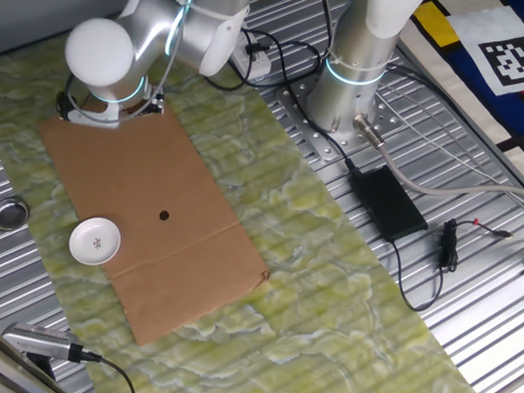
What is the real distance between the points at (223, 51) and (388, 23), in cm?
34.8
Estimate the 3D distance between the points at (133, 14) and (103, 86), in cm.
12.0
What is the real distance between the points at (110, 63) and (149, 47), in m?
0.07
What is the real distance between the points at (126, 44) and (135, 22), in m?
0.06
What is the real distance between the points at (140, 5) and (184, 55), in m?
0.10
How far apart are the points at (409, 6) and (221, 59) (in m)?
0.37
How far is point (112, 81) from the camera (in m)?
0.75
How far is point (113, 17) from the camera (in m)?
0.77
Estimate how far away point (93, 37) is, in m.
0.73
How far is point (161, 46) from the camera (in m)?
0.80
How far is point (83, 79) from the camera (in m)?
0.74
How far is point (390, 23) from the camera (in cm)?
94.9
